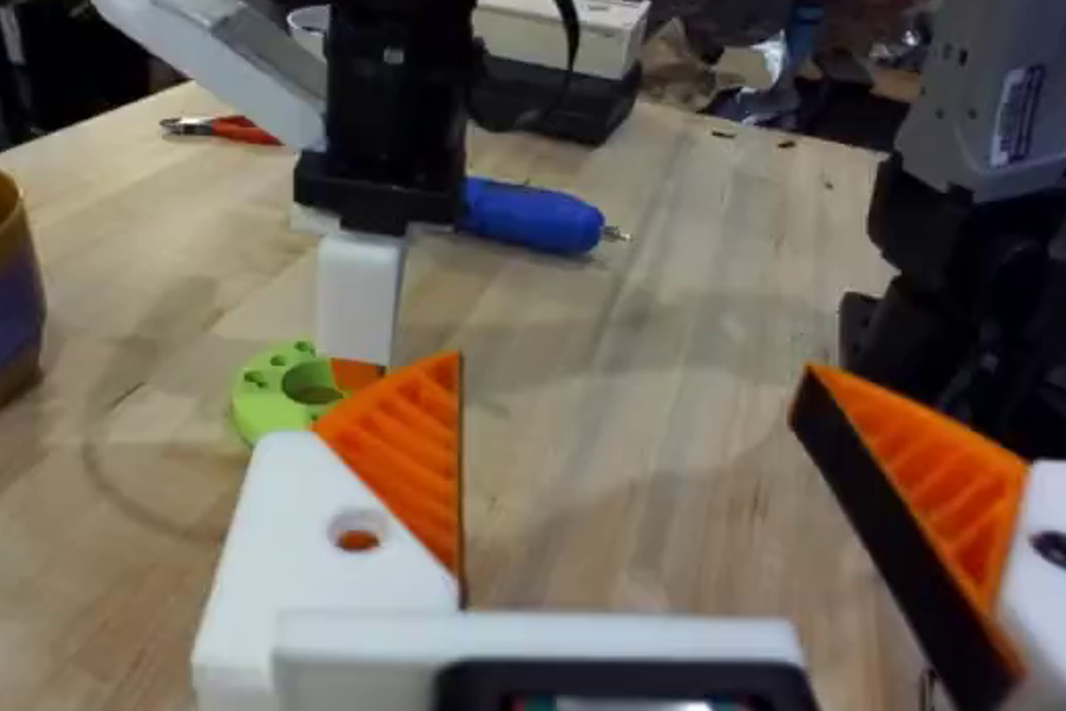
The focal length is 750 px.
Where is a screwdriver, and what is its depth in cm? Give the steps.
Position in the image: (537, 218)
Endpoints: (539, 249), (552, 193)
Size in pixels = √((552 − 539)² + (249 − 193)²) = 57 px
Real size ≈ 4.4 cm
Depth = focal length × real size ÷ size in pixels = 750 × 4.4 ÷ 57 = 57.9 cm
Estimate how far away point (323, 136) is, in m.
0.298
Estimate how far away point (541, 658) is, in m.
0.099
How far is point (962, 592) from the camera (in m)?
0.139
